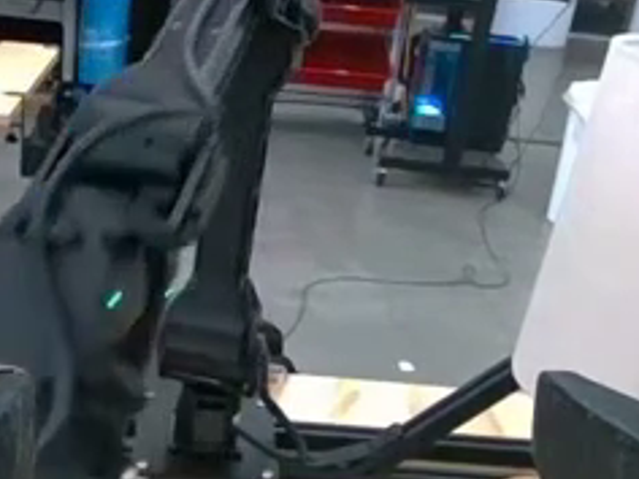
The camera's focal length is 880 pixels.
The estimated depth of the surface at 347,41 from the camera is 479.0 cm.
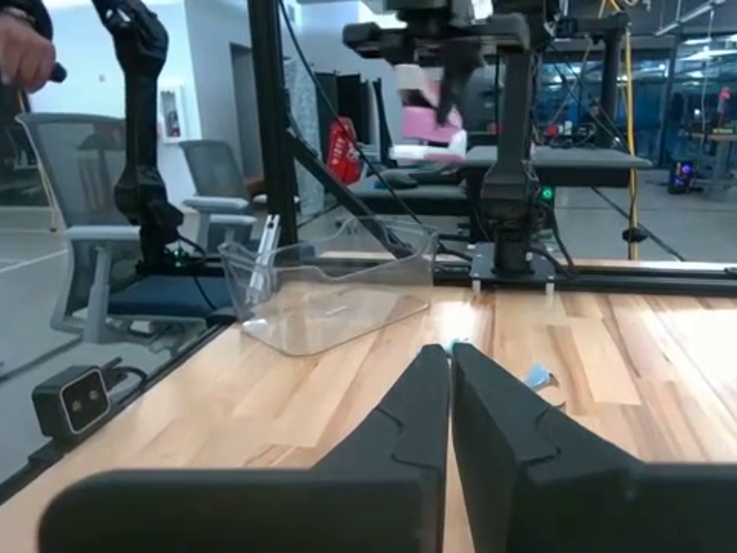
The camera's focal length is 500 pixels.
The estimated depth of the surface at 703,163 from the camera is 468.6 cm.
